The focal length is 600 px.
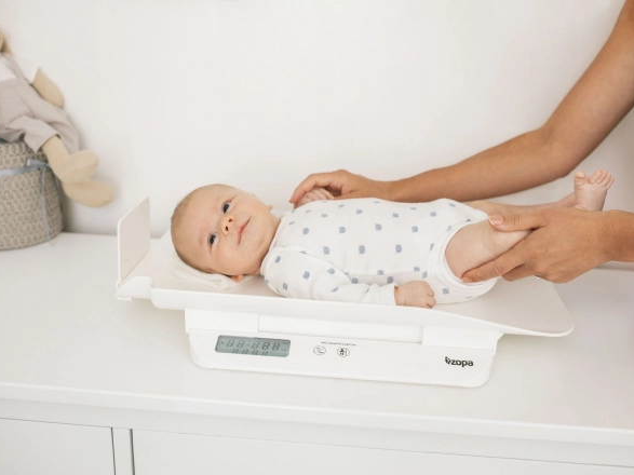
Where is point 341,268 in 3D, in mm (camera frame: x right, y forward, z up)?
(42, 1009, -52)

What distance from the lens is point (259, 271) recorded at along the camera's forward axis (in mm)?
1092

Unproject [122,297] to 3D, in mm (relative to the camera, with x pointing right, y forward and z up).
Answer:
(-326, 1015, -100)

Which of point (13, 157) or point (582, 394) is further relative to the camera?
point (13, 157)

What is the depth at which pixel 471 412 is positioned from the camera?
83 centimetres

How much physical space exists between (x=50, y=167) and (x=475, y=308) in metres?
0.95

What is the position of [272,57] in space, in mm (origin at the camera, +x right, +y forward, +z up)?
(-95, 1288, 384)

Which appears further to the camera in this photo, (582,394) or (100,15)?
(100,15)

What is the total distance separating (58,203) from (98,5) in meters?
0.45

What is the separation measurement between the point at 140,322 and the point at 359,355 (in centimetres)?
40

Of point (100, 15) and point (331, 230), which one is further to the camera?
point (100, 15)

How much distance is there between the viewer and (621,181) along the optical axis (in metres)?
1.32

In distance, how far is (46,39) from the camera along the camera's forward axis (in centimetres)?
133

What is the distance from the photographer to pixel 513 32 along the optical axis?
4.01 ft

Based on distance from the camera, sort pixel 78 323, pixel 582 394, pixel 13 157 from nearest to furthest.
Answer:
pixel 582 394 → pixel 78 323 → pixel 13 157

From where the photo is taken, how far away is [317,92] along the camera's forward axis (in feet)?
4.28

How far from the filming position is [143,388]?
875 mm

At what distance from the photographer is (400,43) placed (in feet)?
4.11

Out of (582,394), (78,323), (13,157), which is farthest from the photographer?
(13,157)

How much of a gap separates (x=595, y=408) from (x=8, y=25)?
4.51 feet

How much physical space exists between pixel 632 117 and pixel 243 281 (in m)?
0.89

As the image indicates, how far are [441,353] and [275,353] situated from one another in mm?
253

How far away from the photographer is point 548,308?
39.2 inches
